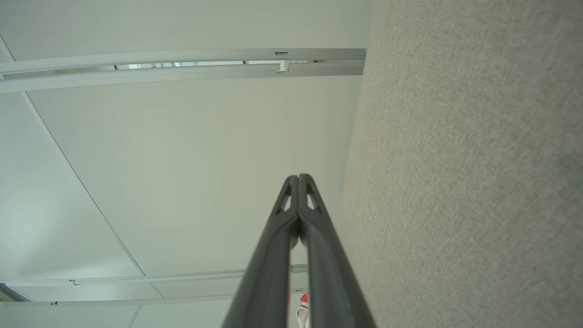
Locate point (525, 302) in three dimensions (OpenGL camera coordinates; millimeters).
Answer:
(129, -76, -114)

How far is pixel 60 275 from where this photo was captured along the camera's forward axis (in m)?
0.92

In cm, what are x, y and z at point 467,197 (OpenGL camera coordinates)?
(12.5, -2.5, -15.6)

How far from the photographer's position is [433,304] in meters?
0.20

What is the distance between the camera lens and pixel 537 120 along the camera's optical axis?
110 millimetres

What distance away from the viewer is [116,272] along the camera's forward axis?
92.9 cm

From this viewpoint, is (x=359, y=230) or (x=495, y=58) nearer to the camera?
(x=495, y=58)

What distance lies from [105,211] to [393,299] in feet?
3.06

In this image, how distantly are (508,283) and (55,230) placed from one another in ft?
4.01

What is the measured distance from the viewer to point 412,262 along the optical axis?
9.05 inches

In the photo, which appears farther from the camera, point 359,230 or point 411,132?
point 359,230

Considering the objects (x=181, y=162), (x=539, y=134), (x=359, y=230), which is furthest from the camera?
(x=181, y=162)

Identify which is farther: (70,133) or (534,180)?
(70,133)

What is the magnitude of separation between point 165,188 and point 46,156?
37.5cm

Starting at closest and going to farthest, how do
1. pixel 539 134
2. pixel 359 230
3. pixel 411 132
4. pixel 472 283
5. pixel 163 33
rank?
1. pixel 539 134
2. pixel 472 283
3. pixel 411 132
4. pixel 359 230
5. pixel 163 33

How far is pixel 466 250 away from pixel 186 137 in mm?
697

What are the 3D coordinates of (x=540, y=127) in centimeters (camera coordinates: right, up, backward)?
(12.8, 1.8, -10.9)

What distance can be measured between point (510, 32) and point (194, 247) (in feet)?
3.32

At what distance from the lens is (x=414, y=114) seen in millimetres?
218

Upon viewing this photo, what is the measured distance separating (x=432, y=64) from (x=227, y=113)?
571 mm

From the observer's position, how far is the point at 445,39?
0.17m

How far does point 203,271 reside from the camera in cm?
97.2

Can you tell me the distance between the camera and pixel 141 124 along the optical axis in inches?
25.70
